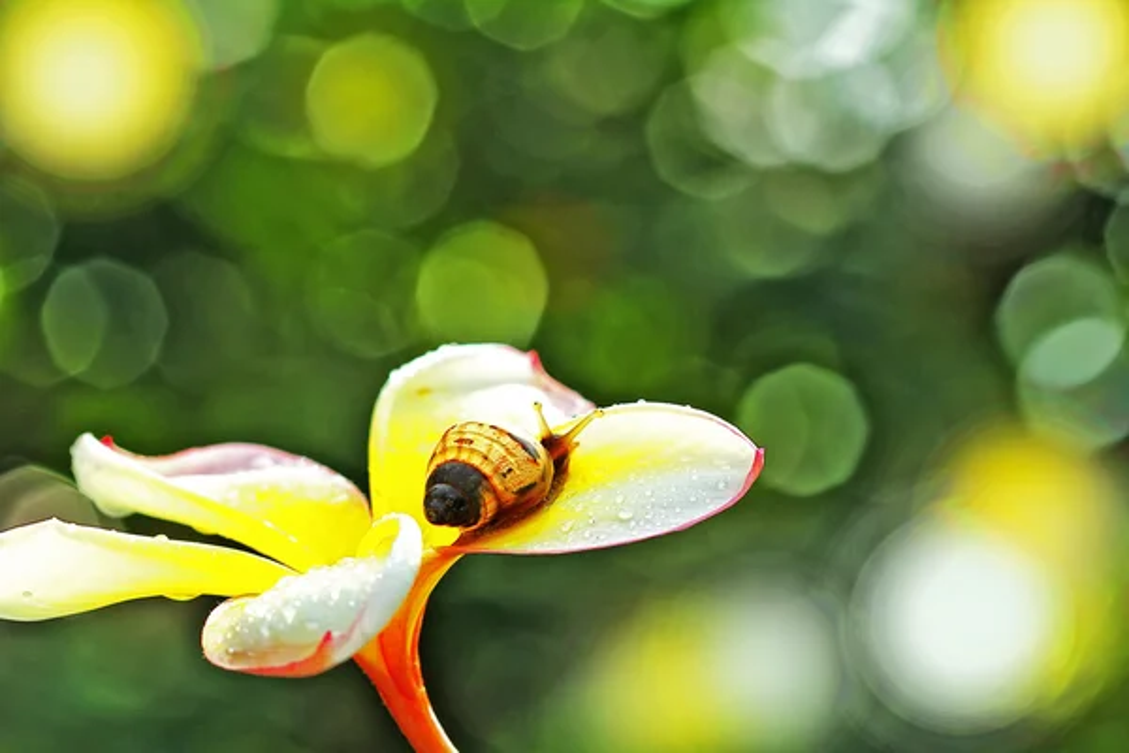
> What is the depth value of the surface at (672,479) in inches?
12
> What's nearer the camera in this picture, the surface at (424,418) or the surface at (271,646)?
surface at (271,646)
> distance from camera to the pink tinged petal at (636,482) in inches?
13
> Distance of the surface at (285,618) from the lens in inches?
12
